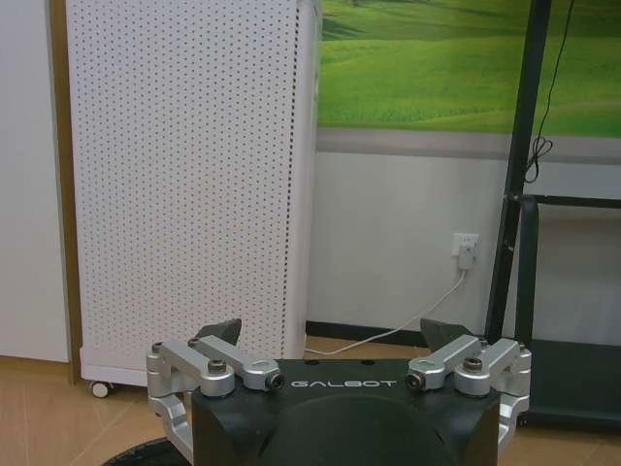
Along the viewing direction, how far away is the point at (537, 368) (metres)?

1.123 metres

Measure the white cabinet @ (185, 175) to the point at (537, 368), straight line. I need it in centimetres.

112.2 centimetres

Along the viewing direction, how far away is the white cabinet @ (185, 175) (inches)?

34.7 inches

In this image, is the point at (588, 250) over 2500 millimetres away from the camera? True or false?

false

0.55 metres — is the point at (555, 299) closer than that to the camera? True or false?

false

